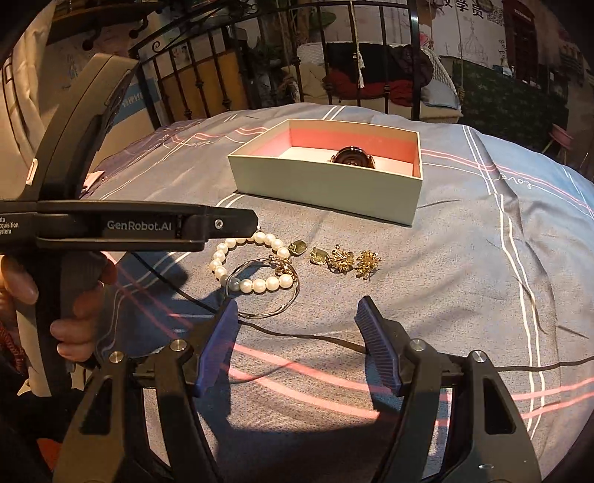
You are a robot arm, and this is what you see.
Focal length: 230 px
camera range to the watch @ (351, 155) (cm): 24.0
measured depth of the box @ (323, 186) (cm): 20.6
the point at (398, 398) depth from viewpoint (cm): 8.4
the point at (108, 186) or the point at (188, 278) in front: point at (188, 278)
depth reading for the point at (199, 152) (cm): 39.6
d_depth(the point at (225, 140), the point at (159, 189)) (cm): 8.1
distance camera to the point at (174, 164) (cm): 38.3
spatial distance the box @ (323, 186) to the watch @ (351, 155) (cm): 6.8
